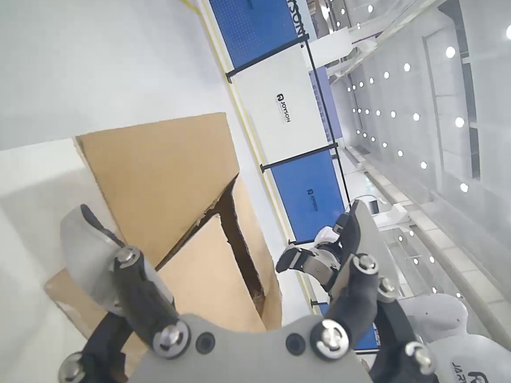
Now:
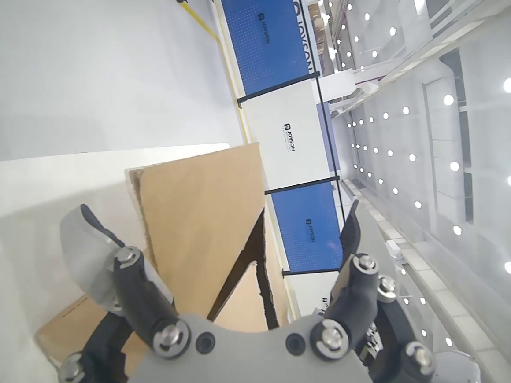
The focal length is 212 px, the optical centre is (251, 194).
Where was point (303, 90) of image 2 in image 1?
[293, 56]
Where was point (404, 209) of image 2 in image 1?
[409, 171]
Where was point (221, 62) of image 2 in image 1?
[206, 36]
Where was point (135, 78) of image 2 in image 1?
[117, 65]
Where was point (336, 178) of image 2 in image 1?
[335, 145]
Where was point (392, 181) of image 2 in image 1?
[396, 143]
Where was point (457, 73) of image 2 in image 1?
[458, 22]
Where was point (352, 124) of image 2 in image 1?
[352, 87]
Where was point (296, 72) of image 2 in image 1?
[284, 37]
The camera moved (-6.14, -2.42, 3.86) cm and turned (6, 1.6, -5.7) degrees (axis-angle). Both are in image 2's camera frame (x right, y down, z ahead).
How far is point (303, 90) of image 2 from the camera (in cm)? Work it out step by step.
In image 1: (293, 56)
Lens distortion: small
Without the rotation = (293, 56) rotated by (-6, -1.6, 5.7) degrees = (296, 90)
Shift in x = 296 - 303 = -7 px, too small to triangulate
Depth ≈ 278.9 cm
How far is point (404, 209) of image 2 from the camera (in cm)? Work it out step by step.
In image 1: (409, 171)
Lens distortion: too large to triangulate
Depth ≈ 604.6 cm
